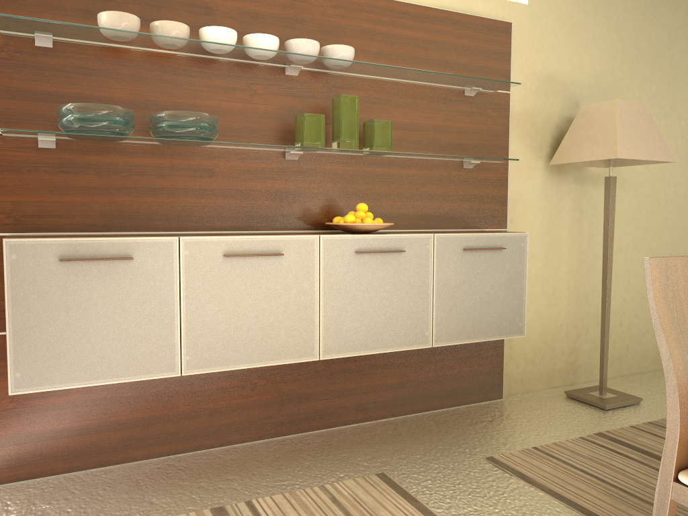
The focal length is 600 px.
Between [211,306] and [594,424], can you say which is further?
[594,424]

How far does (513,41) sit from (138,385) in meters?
2.83

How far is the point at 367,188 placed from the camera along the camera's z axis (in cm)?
314

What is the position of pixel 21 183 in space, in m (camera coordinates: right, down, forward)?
(-1.31, -0.31, 2.43)

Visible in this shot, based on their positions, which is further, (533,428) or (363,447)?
(533,428)

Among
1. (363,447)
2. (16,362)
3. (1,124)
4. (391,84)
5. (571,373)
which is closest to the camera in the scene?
(16,362)

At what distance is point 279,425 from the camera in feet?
9.87

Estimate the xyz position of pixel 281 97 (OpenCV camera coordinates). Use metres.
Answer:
(-0.30, -0.78, 2.90)

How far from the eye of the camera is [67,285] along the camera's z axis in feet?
7.27

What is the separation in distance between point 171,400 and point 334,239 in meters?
1.06

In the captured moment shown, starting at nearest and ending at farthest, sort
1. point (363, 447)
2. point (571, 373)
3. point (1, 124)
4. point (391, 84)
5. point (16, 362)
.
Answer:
point (16, 362) → point (1, 124) → point (363, 447) → point (391, 84) → point (571, 373)

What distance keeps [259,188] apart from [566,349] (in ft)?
7.68

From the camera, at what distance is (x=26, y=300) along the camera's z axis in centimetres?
216

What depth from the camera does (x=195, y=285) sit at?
243 cm

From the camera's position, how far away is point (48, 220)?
8.13 ft

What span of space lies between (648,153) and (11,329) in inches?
128

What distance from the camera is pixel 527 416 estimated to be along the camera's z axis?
3356 millimetres

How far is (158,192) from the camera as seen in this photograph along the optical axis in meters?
2.67

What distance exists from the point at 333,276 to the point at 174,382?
890 mm

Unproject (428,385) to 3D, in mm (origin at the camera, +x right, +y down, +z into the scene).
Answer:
(481, 730, 3399)

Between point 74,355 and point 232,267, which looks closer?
point 74,355

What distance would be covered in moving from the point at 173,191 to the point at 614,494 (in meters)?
2.27

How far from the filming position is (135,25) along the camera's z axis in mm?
2390
